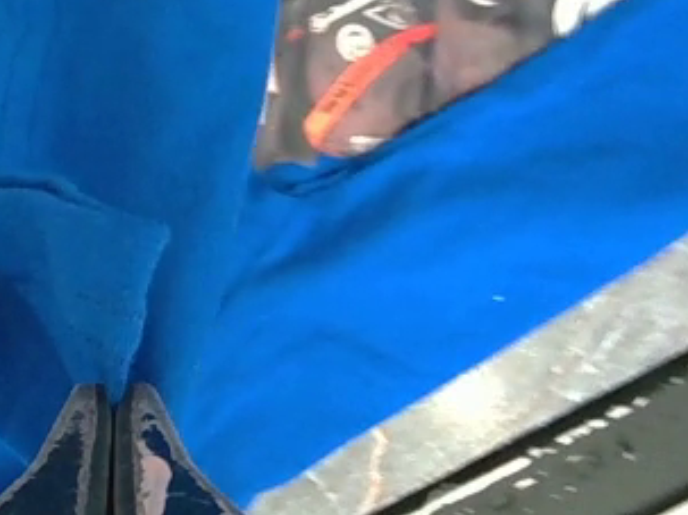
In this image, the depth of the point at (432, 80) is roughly 0.329 metres.
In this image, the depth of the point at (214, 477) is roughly 0.328 metres.
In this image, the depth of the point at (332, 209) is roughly 0.323 metres.
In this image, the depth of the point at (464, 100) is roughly 0.332 metres.
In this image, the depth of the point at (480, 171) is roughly 0.335 metres.
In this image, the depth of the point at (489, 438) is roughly 0.364 metres.
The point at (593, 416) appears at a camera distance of 0.376 metres.
